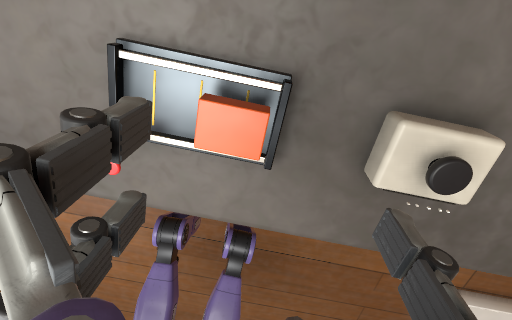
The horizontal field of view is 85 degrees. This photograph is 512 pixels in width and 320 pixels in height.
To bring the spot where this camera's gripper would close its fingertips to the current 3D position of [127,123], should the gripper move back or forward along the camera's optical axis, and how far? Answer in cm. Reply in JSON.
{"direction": "back", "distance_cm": 4.0}

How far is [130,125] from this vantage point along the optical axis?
0.385 ft

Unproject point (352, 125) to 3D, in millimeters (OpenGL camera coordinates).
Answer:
(132, 47, -385)

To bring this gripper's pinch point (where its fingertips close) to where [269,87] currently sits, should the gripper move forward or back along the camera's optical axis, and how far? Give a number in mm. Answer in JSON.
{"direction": "forward", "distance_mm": 188}

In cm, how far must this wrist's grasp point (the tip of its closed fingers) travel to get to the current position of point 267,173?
27.2

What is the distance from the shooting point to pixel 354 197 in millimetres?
435

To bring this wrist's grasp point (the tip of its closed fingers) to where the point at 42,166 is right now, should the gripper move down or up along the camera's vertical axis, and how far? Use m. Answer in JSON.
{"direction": "up", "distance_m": 0.017}

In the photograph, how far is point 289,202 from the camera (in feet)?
1.462

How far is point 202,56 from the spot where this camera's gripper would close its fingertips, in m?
0.250

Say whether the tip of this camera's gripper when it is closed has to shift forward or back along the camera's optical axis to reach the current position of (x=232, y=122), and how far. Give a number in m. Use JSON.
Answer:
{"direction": "forward", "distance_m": 0.162}

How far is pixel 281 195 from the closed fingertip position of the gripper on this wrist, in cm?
29.2

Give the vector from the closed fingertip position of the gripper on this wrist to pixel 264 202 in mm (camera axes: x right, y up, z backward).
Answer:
(8, -49, -295)

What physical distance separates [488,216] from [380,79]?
0.289 metres

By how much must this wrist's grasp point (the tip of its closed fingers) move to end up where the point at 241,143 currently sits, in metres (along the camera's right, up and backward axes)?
(-0.022, 0.038, -0.172)

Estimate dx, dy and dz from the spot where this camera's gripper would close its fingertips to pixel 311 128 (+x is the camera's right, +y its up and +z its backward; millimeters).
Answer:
(72, 62, -237)

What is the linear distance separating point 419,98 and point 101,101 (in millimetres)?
426

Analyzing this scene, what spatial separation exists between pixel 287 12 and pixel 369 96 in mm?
148

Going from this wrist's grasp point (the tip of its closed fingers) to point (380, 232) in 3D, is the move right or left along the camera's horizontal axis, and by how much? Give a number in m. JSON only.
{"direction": "right", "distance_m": 0.061}

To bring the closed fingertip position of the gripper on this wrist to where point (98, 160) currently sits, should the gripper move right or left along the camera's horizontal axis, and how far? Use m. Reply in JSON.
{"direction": "left", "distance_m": 0.061}

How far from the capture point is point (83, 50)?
14.23 inches
